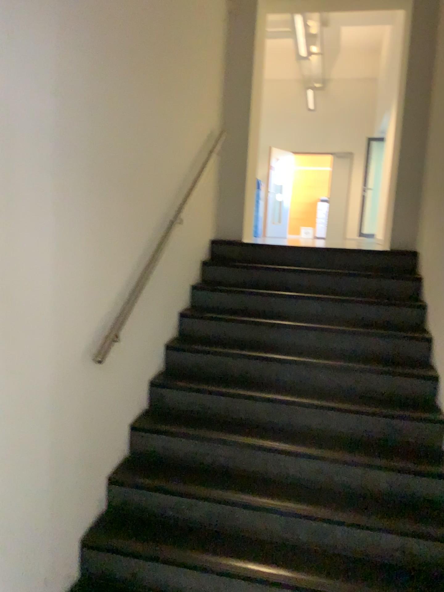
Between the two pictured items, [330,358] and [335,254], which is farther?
[335,254]

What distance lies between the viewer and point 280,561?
7.00ft

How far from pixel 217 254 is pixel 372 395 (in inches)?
67.8

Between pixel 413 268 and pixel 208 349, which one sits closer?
pixel 208 349

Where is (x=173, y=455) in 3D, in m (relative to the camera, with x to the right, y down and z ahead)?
(-0.25, 0.89, 2.63)

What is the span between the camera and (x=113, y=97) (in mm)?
2137

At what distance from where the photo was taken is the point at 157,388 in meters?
2.97

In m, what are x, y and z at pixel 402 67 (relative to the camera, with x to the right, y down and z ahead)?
(1.46, -1.79, 3.97)

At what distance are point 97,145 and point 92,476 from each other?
1479 millimetres

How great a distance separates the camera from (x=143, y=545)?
2221mm

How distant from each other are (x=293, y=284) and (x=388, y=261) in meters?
0.81

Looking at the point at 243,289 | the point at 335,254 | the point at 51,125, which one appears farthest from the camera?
the point at 335,254

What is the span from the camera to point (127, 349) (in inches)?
99.8

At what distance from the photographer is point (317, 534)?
224cm

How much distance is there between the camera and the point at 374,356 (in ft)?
10.1

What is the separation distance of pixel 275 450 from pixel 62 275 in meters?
1.47

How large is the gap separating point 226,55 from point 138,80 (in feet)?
6.80

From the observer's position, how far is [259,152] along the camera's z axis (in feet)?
15.6

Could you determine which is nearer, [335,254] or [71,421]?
[71,421]

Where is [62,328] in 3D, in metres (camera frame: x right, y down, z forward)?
(-0.61, 0.15, 1.89)

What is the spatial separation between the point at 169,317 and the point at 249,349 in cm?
57

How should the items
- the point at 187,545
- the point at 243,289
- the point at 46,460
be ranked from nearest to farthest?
1. the point at 46,460
2. the point at 187,545
3. the point at 243,289

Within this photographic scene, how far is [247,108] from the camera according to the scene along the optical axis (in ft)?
14.6
